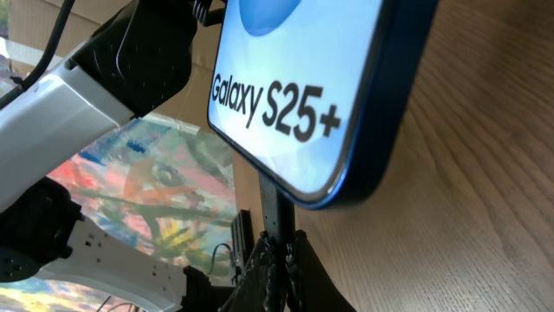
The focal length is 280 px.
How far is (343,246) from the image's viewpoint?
1.225 ft

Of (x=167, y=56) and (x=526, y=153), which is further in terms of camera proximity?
(x=526, y=153)

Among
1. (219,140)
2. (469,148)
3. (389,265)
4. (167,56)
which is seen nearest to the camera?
(167,56)

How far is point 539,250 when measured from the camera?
205mm

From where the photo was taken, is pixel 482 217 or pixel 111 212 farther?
pixel 111 212

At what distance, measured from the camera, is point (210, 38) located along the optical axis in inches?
29.18

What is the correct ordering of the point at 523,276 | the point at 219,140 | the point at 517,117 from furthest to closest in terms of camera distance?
the point at 219,140 → the point at 517,117 → the point at 523,276

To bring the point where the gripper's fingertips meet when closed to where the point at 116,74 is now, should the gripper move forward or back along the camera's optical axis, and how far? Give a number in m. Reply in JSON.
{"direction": "forward", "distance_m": 0.084}

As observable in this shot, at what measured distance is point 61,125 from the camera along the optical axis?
0.194 meters

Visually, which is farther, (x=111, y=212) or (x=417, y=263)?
(x=111, y=212)

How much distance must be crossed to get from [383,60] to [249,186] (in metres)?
0.670

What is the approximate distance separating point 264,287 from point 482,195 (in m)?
0.259

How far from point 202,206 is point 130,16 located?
3.569ft

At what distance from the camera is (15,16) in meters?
0.655

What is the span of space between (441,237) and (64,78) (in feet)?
1.088

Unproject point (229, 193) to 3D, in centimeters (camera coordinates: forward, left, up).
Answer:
(116.4, 18.5, -16.1)

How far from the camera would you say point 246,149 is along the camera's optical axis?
0.062 metres

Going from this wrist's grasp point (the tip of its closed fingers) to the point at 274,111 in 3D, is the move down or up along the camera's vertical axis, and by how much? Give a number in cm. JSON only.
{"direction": "up", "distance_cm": 4.3}

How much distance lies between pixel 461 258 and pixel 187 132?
83.5 cm

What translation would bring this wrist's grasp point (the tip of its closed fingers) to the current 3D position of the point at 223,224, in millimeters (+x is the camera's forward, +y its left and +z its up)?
(1186, 231, -281)

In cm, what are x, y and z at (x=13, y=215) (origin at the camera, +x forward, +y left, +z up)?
(26.7, 25.1, -5.8)

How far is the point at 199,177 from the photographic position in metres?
1.076

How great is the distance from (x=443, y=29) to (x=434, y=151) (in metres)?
0.149

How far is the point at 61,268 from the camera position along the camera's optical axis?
0.968 feet

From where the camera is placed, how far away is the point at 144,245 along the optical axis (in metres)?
1.311

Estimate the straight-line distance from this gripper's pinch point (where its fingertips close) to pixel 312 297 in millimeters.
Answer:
35

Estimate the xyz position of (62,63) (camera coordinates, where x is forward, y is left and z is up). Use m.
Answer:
(0.179, 0.137, 0.059)
